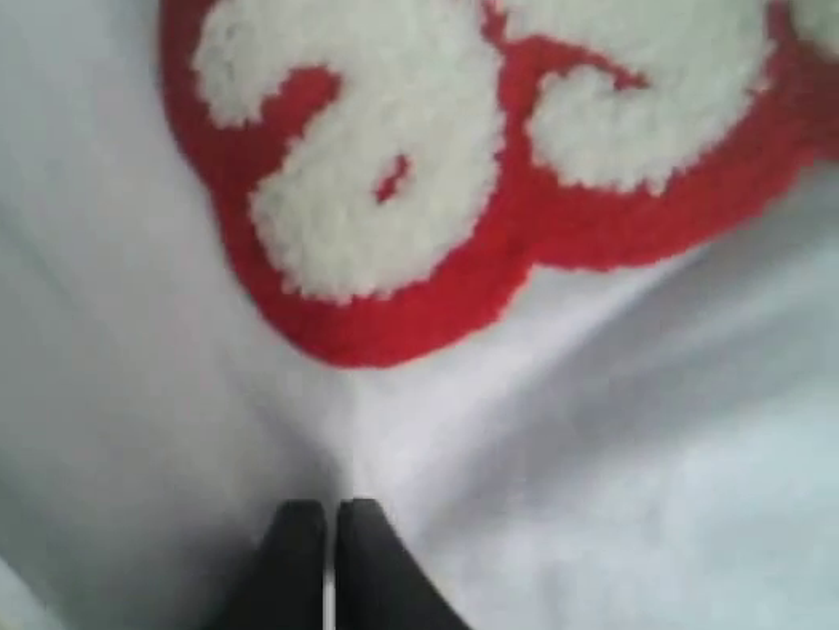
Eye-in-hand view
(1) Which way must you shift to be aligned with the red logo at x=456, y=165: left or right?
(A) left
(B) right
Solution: (B)
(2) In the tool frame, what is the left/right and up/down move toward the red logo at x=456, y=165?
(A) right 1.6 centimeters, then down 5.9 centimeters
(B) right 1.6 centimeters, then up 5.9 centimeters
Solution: (B)
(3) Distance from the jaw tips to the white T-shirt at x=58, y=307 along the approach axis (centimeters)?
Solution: 0.7 centimeters
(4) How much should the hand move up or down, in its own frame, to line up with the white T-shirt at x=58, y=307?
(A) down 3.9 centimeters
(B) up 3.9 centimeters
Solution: (B)
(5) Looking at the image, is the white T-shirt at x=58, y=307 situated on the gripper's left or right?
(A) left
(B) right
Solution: (A)
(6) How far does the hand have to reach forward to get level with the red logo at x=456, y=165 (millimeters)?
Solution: 6 millimeters
